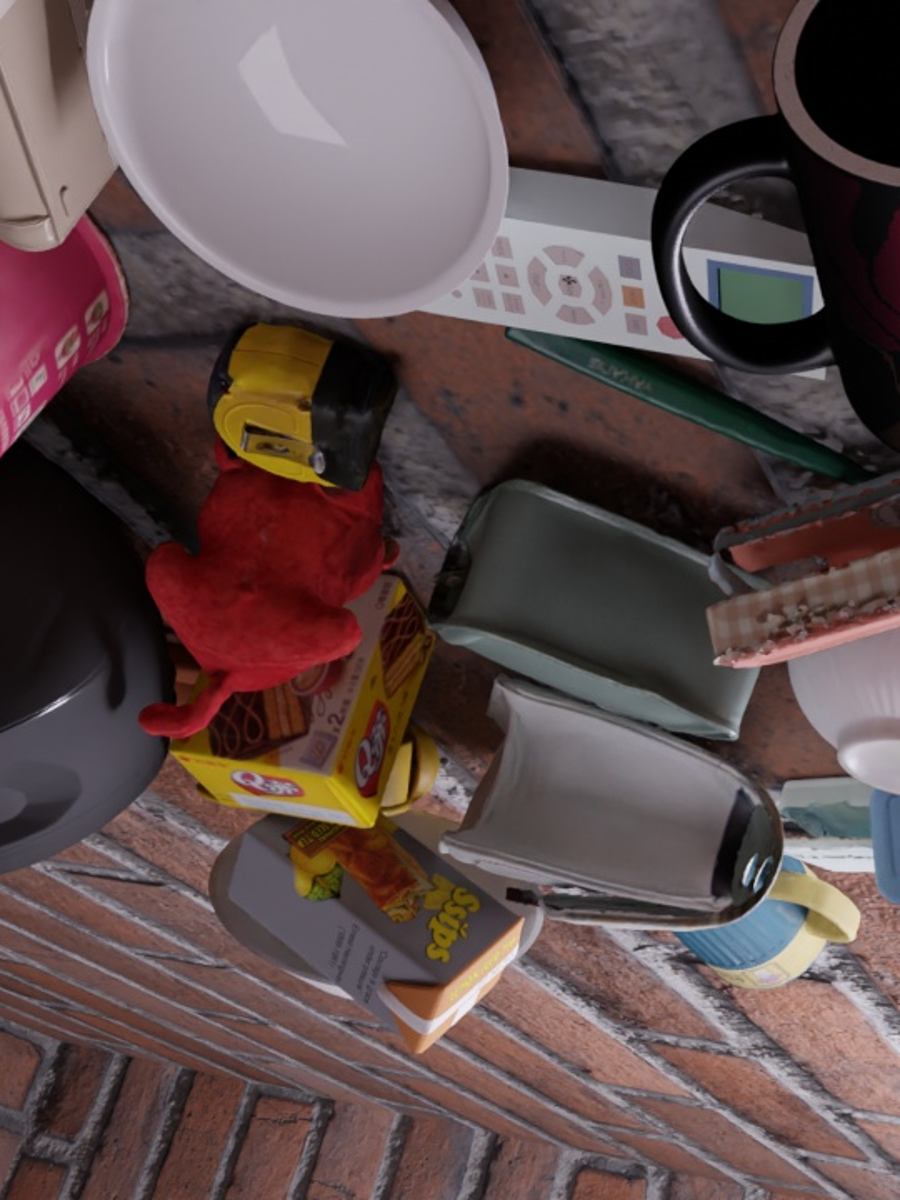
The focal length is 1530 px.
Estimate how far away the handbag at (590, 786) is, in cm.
72.1
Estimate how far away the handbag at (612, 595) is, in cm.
59.8
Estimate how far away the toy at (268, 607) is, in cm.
61.7
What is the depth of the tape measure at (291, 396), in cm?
55.2
